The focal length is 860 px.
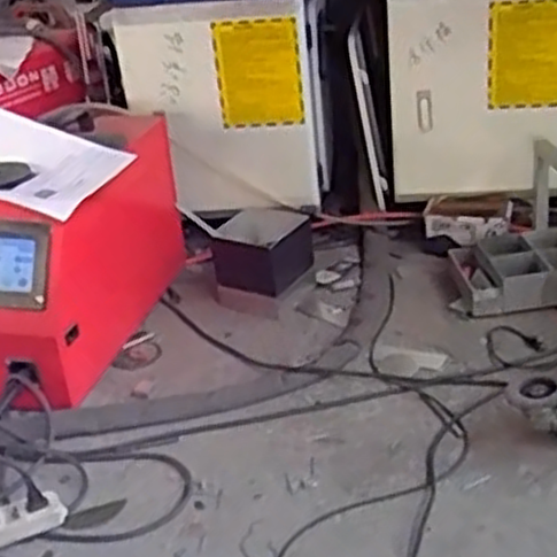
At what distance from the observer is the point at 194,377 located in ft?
5.322

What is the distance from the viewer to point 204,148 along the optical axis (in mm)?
1894

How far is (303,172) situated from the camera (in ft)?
6.295

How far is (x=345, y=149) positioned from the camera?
2093 millimetres

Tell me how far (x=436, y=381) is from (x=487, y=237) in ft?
1.608

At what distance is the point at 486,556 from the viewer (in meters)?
1.146

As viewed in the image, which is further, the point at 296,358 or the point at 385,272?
the point at 385,272

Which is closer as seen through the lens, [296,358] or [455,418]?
[455,418]

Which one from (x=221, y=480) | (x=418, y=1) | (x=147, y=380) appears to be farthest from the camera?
(x=418, y=1)

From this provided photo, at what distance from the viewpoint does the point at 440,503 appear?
4.080ft

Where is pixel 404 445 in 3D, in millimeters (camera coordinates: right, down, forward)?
(205, 271, 1382)

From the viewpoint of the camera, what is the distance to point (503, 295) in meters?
1.665

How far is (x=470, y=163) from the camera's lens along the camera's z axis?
1914 mm

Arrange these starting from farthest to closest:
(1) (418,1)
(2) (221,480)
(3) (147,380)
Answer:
(1) (418,1) → (3) (147,380) → (2) (221,480)

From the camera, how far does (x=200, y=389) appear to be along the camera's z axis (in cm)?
159.5

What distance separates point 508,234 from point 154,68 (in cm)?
87.1

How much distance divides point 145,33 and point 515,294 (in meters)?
0.923

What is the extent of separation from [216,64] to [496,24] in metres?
0.582

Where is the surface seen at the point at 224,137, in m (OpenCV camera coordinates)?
(-0.118, -0.310, 1.892)

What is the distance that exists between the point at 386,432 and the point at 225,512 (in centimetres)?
30.9

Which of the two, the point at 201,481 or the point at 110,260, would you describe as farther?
the point at 110,260

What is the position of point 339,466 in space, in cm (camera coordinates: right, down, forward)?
(9.5, 29.5, 133.7)

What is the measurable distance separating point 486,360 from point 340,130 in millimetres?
775
